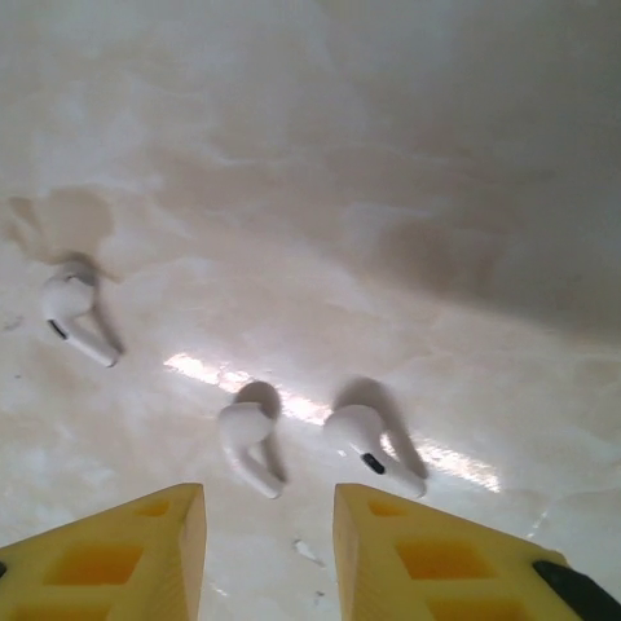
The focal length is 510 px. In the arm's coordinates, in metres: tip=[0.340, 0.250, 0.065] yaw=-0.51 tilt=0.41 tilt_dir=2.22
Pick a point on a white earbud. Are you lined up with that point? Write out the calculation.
White earbud: at (245, 426)
Spot straight below the gripper: (342, 389)
Error right in the image ≈ -0.026 m
Error up in the image ≈ -0.012 m
Image right, in the arm's axes = (cos(yaw), sin(yaw)) = (cos(-0.51), sin(-0.51)) = (0.873, -0.488)
Image up, in the arm's axes = (-sin(yaw), cos(yaw)) = (0.488, 0.873)
Move = error right × image right + error up × image up = -0.026 × (0.873, -0.488) + (-0.012) × (0.488, 0.873) = (-0.029, 0.002) m
Goal = tip + move = (0.340, 0.250) + (-0.029, 0.002) = (0.311, 0.252) m
Distance to move = √((-0.029)² + 0.002²) = 0.029 m
Lined up (within 0.02 m)? 0.029 ≥ 0.02, so no
